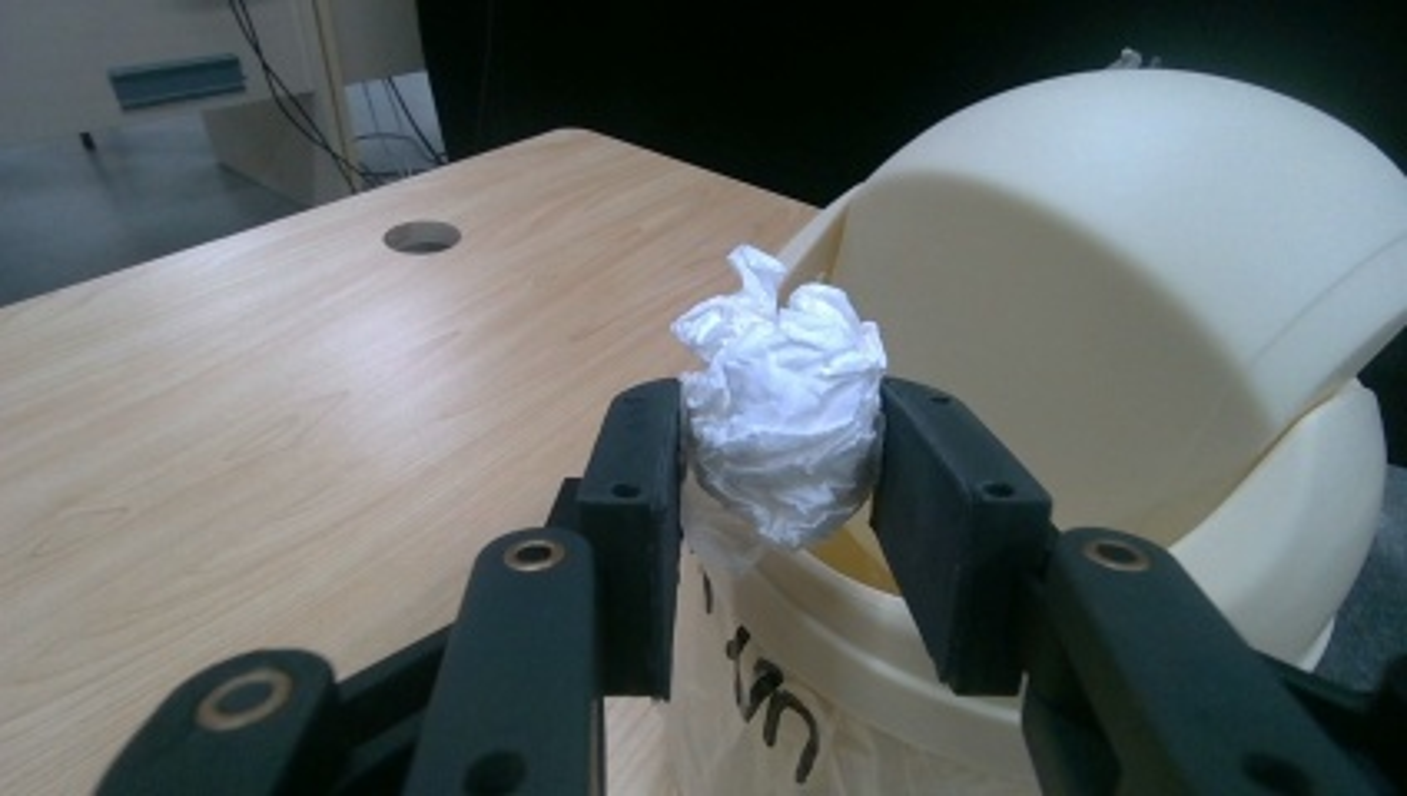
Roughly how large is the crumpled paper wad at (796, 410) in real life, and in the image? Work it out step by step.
Physical size ≈ 3.6 cm
Edges: (683, 318), (874, 473)
Size in the image = √((874 − 683)² + (473 − 318)²) = 246 px
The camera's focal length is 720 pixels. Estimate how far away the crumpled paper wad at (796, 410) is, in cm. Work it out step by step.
Distance = focal length × physical size ÷ size in the image = 720 × 3.6 ÷ 246 = 10.5 cm
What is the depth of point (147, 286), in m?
0.41
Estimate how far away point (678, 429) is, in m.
0.10
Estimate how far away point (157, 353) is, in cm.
36.5
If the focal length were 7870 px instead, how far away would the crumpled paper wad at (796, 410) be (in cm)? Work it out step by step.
Distance = focal length × physical size ÷ size in the image = 7870 × 3.6 ÷ 246 = 115.2 cm
